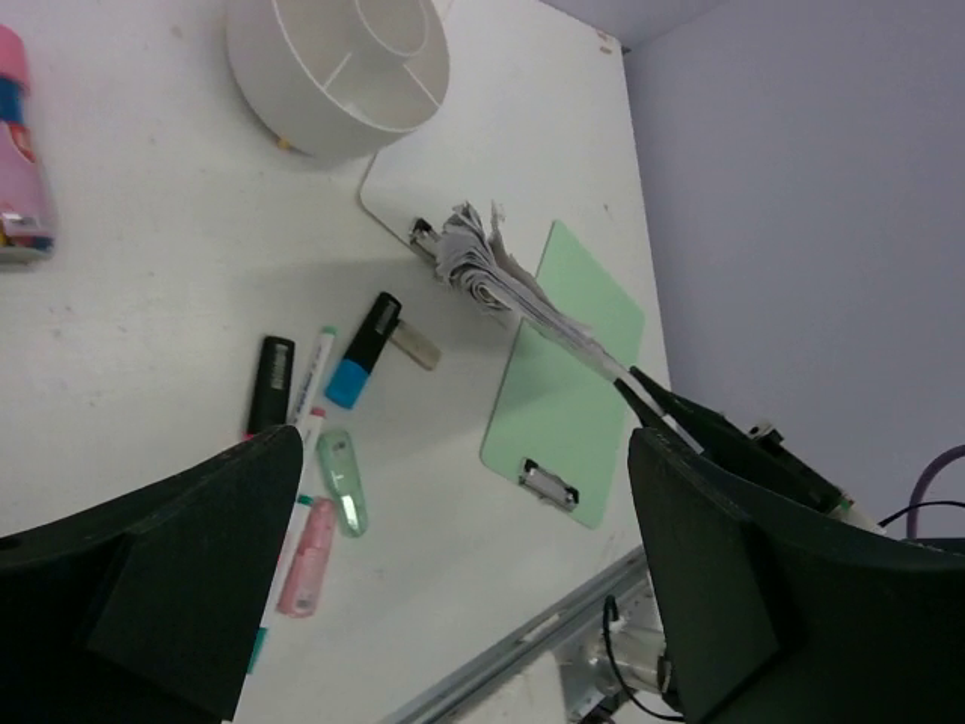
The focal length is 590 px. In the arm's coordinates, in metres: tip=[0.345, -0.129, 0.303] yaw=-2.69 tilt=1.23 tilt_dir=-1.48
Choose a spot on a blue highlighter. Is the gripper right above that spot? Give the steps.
Blue highlighter: pixel (350, 377)
Spot straight below the gripper: (140, 464)
Error right in the picture ≈ 0.139 m
Error up in the picture ≈ 0.071 m
Picture right, in the arm's axes = (cos(yaw), sin(yaw)) = (cos(-2.69), sin(-2.69)) = (-0.900, -0.436)
Picture up, in the arm's axes = (-sin(yaw), cos(yaw)) = (0.436, -0.900)
Move = error right × picture right + error up × picture up = 0.139 × (-0.900, -0.436) + 0.071 × (0.436, -0.900) = (-0.094, -0.125) m
New position = tip + move = (0.345, -0.129) + (-0.094, -0.125) = (0.251, -0.254) m
Distance to move = √((-0.094)² + (-0.125)²) = 0.156 m
Lined up (within 0.02 m)? 0.156 ≥ 0.02, so no
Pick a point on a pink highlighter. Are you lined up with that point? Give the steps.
Pink highlighter: pixel (303, 584)
Spot straight below the gripper: (140, 464)
Error right in the picture ≈ 0.113 m
Error up in the picture ≈ -0.083 m
Picture right, in the arm's axes = (cos(yaw), sin(yaw)) = (cos(-2.69), sin(-2.69)) = (-0.900, -0.436)
Picture up, in the arm's axes = (-sin(yaw), cos(yaw)) = (0.436, -0.900)
Move = error right × picture right + error up × picture up = 0.113 × (-0.900, -0.436) + (-0.083) × (0.436, -0.900) = (-0.138, 0.025) m
New position = tip + move = (0.345, -0.129) + (-0.138, 0.025) = (0.207, -0.104) m
Distance to move = √((-0.138)² + 0.025²) = 0.140 m
Lined up (within 0.02 m)? 0.140 ≥ 0.02, so no
